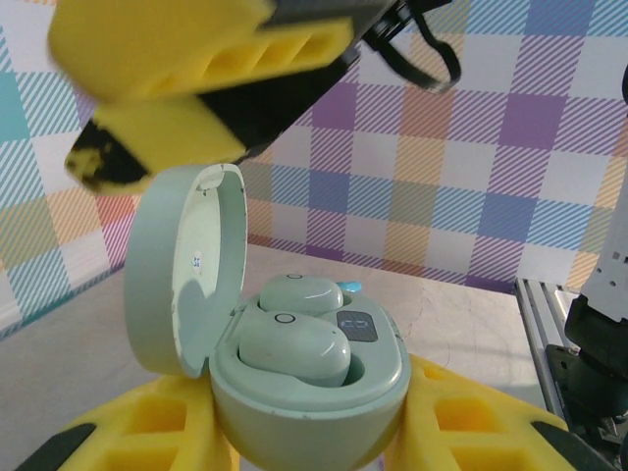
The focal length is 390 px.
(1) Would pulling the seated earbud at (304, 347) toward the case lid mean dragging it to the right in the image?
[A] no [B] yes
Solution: A
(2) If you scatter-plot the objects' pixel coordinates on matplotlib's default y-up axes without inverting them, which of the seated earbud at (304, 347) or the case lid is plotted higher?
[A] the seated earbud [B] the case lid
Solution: A
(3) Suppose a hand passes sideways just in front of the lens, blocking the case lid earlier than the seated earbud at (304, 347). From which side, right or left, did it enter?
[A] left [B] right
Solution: A
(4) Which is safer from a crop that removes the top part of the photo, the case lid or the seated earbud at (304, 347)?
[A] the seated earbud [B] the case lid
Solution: A
